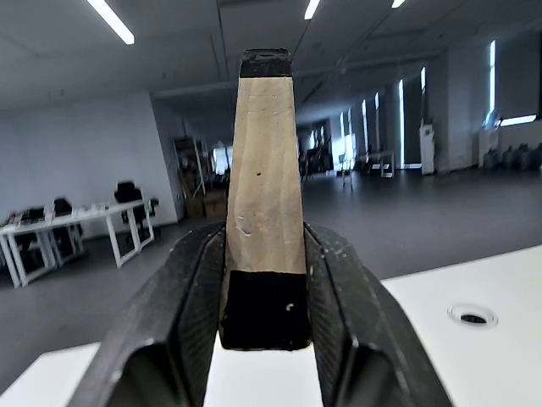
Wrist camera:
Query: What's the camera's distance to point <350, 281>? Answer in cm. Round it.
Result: 6
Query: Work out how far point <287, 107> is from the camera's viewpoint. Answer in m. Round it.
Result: 0.11
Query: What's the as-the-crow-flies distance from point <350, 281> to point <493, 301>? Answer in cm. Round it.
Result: 46
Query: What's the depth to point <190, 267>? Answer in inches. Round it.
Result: 3
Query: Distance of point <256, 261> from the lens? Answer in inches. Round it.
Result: 4
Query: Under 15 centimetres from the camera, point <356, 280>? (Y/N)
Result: Y
